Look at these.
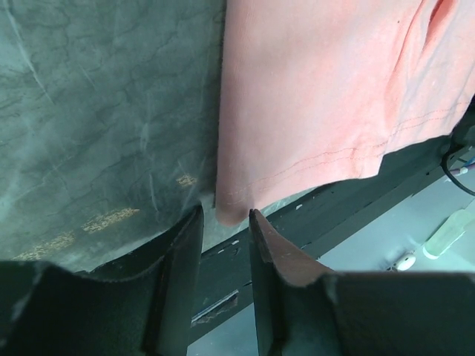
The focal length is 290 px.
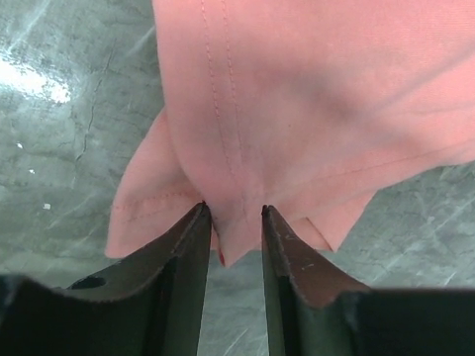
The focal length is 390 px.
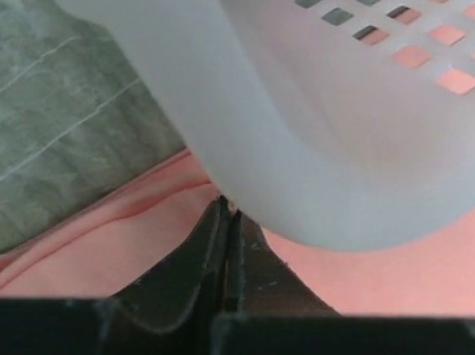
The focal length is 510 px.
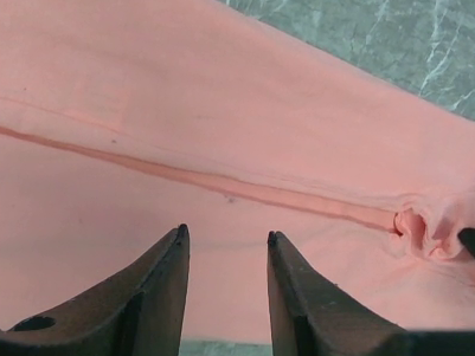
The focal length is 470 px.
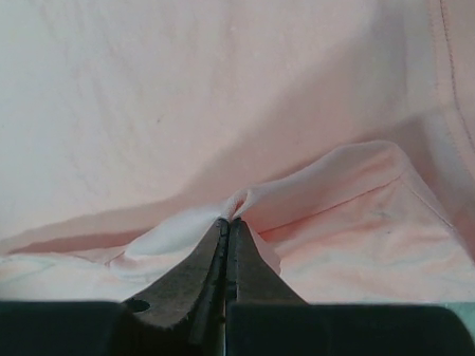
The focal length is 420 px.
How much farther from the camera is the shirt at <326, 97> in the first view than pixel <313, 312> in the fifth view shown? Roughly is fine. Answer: 4 in.
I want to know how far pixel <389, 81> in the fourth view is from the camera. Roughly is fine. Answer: 15 in.
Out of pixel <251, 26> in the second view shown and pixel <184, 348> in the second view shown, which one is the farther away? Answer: Pixel <251, 26> in the second view shown.
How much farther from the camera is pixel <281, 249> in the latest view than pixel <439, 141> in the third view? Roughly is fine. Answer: 7 in.
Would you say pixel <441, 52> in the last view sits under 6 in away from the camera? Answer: No.
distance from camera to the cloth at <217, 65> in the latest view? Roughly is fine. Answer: 11 in.
